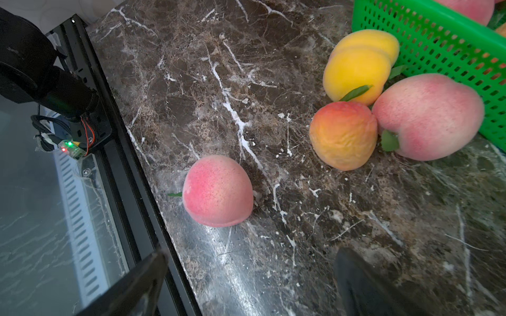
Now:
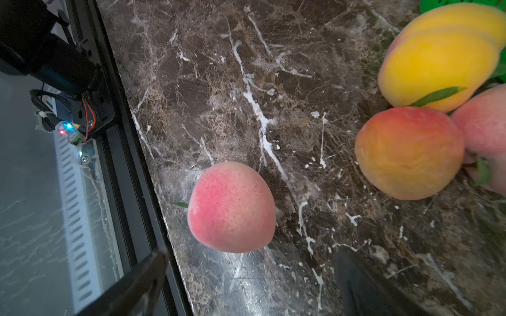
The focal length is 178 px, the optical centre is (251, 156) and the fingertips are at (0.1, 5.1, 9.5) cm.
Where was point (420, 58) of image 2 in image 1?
[343, 67]
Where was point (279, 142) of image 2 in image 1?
[254, 139]
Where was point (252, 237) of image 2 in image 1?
[234, 207]
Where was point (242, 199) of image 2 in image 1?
[223, 178]
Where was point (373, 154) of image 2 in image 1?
[318, 137]
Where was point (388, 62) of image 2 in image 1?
[326, 71]
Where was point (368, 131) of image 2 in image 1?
[314, 122]
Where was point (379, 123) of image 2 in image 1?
[319, 114]
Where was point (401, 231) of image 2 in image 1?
[350, 196]
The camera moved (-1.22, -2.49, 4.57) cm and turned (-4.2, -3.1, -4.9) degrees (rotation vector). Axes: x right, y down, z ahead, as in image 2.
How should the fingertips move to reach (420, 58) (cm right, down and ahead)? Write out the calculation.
In image 1: (343, 67)
Lens distortion: small
Without the rotation = (343, 67) rotated by (4.2, 3.1, 4.9) degrees = (368, 56)
Shift in x = 368 - 420 = -52 px
Pixels from centre = 368 - 251 = 117 px
Depth = (focal length * move right - pixels from centre * move ahead) / shift = (178 * (-1.22) - 117 * 4.57) / (-52) = (-217.16 - 534.69) / (-52) = -751.85 / (-52) = 14.5 cm
Right of the camera: about 13.8 cm
Down from the camera: about -7.5 cm
From the fingertips = (right, down, depth) - fingertips = (13.8, -7.5, 14.5) - (0.1, 5.1, 9.5) = (13.7, -12.6, 5.0) cm
Between the fingers? no
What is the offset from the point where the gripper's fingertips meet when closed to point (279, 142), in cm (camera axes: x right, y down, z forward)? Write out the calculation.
In image 1: (254, 139)
Lens distortion: small, but non-square pixels can throw off triangulation
Depth: about 21.2 cm
Right of the camera = (x - centre x) * depth / focal length = (279 - 251) * 21.2 / 178 = 3.3 cm
Down from the camera = (y - centre y) * depth / focal length = (142 - 156) * 21.2 / 178 = -1.7 cm
From the fingertips = (right, down, depth) - fingertips = (3.3, -1.7, 21.2) - (0.1, 5.1, 9.5) = (3.2, -6.8, 11.7) cm
Between the fingers? no
